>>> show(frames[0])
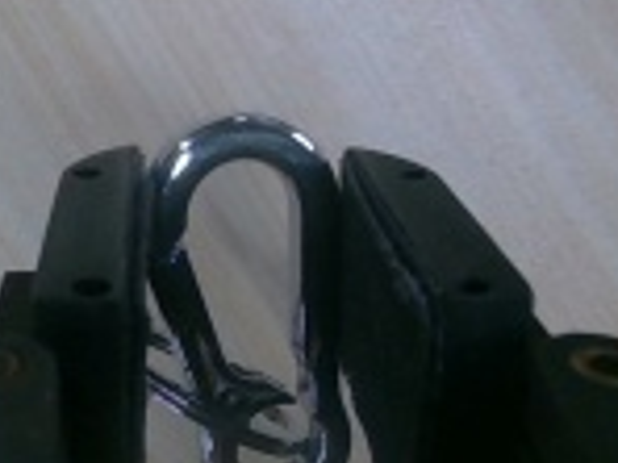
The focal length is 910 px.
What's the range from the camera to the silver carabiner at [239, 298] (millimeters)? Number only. 151
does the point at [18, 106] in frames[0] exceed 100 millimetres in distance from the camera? Yes.
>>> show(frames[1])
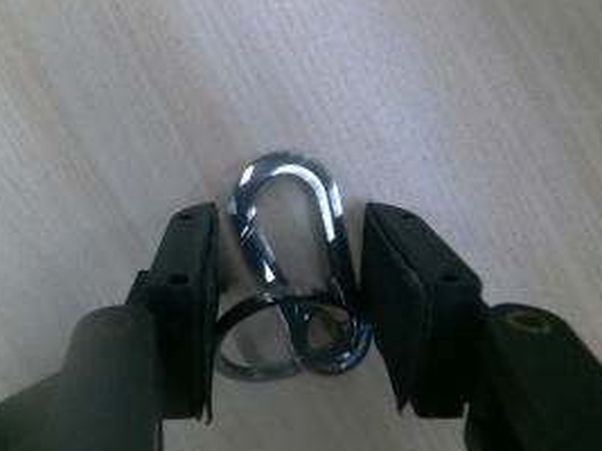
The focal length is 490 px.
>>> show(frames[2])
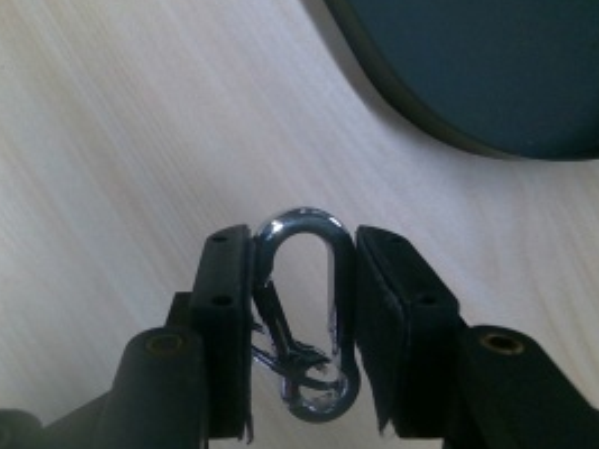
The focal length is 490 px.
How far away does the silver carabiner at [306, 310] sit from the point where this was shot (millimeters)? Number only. 199
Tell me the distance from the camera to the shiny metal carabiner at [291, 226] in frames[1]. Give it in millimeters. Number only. 111
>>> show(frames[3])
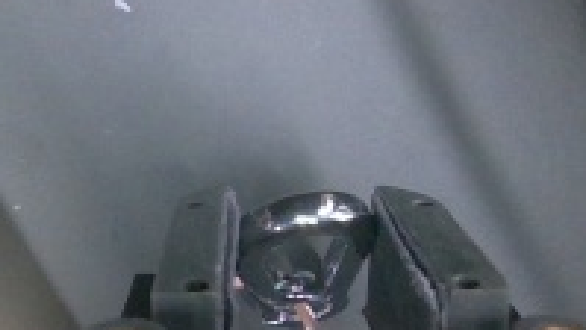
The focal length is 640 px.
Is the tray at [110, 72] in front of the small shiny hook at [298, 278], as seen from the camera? No.
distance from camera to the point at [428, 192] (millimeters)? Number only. 142
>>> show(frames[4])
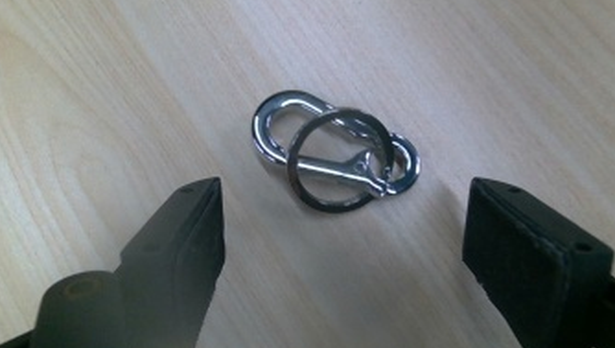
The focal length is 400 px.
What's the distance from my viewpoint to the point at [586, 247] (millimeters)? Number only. 65
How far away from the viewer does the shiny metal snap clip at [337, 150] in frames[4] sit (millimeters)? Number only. 120
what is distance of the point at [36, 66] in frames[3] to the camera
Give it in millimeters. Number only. 124
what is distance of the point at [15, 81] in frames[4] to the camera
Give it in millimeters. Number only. 128
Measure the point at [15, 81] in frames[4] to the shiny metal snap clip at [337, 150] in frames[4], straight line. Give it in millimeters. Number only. 105
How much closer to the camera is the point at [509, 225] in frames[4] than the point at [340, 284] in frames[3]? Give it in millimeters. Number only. 30
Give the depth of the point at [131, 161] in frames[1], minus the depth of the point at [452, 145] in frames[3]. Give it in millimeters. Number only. -36
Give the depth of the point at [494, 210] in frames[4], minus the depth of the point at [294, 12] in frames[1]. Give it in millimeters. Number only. -23
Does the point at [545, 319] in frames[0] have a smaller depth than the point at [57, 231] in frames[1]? No.
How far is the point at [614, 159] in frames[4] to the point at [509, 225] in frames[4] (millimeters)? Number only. 63
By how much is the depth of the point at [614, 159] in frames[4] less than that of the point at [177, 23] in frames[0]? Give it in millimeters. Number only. 28
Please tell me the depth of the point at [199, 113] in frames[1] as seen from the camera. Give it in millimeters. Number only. 105
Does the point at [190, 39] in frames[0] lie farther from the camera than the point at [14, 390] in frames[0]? Yes.
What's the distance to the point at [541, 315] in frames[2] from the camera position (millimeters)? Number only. 206
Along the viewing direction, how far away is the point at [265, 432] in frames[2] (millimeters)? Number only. 204
